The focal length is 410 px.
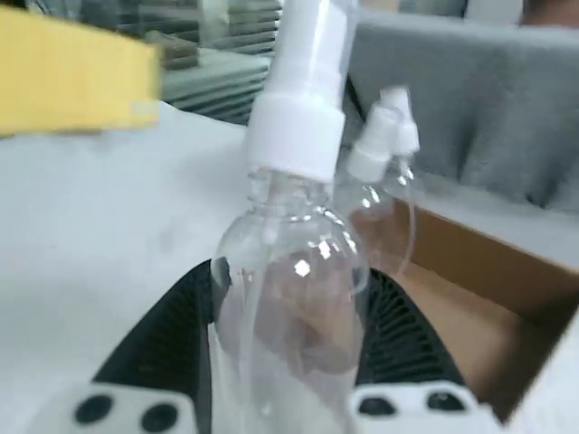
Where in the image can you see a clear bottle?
(289, 262)

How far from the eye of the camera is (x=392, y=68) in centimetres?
34.7

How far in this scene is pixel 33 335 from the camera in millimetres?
278

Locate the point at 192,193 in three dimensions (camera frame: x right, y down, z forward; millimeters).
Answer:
(-122, -28, 469)

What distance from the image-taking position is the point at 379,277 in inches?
4.70

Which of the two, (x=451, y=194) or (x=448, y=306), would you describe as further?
(x=451, y=194)

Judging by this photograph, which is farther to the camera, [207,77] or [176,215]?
[207,77]

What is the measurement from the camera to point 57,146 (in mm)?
586

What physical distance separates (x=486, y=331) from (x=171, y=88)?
716mm

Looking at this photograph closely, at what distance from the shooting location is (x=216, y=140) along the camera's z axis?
625 millimetres

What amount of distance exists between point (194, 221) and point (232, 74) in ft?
1.97

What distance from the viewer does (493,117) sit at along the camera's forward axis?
0.32 meters

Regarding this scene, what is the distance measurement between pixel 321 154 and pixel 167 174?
450 millimetres

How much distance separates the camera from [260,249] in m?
0.10

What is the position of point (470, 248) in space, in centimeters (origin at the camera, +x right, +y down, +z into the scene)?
(12.4, 2.2, 29.3)

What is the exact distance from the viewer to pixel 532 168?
34.1cm

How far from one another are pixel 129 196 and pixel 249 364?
39.2 centimetres

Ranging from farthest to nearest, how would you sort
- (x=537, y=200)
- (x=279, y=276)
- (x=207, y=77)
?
1. (x=207, y=77)
2. (x=537, y=200)
3. (x=279, y=276)
